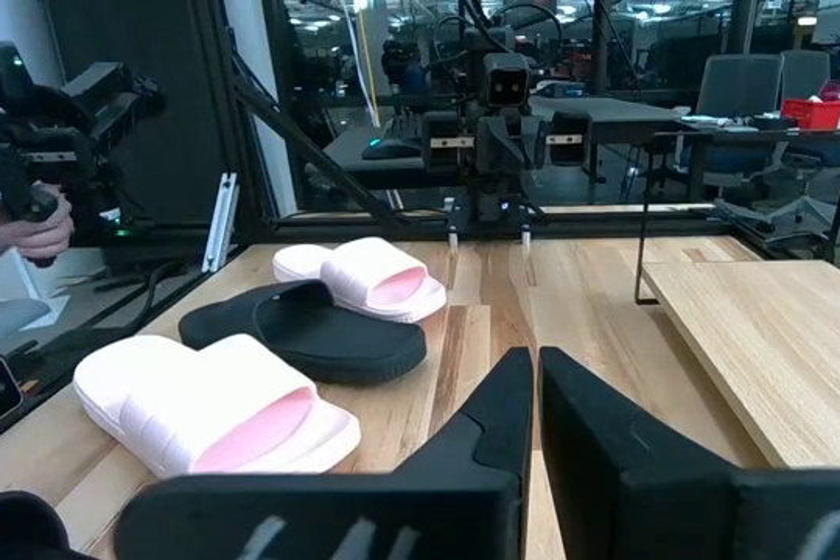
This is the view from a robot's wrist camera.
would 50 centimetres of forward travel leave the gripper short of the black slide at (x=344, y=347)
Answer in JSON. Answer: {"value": false}
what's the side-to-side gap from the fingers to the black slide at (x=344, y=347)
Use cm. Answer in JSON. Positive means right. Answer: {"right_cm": -13.6}
